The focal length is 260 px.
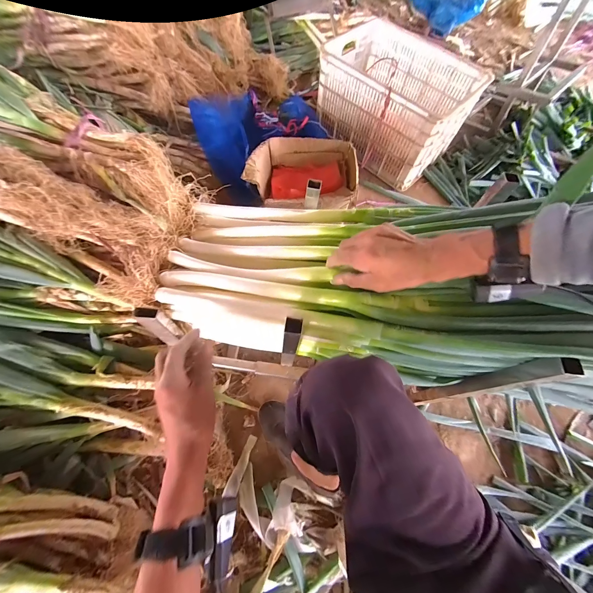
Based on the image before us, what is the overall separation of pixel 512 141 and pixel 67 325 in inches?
73.62

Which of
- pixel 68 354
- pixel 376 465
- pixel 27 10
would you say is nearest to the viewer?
pixel 376 465

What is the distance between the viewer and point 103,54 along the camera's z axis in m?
0.888

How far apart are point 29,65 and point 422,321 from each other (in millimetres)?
1446

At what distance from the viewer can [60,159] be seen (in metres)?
0.679

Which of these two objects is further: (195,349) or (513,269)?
(195,349)

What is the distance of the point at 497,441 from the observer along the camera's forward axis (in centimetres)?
78.0

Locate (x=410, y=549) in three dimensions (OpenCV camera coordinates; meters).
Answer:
(0.133, 0.296, 0.309)

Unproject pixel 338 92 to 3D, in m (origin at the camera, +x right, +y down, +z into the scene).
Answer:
(0.170, -0.818, 1.062)

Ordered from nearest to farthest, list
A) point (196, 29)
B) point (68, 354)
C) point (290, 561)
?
point (290, 561) → point (68, 354) → point (196, 29)

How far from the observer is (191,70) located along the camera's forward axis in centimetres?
114.6

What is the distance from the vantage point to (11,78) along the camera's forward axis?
72.2cm

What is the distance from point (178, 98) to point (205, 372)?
129.8 centimetres

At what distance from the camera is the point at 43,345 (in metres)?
0.701

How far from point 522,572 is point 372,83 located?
124.2 centimetres

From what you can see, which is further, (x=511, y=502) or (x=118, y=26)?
(x=118, y=26)

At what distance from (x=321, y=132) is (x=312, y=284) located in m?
1.032

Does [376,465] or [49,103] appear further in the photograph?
[49,103]

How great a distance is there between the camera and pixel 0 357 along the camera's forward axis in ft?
2.240

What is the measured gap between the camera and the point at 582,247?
24.3cm

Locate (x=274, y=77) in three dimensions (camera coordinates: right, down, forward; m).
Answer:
(-0.116, -1.157, 1.398)

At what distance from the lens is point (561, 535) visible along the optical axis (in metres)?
0.677

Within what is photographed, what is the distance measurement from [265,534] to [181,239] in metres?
0.699
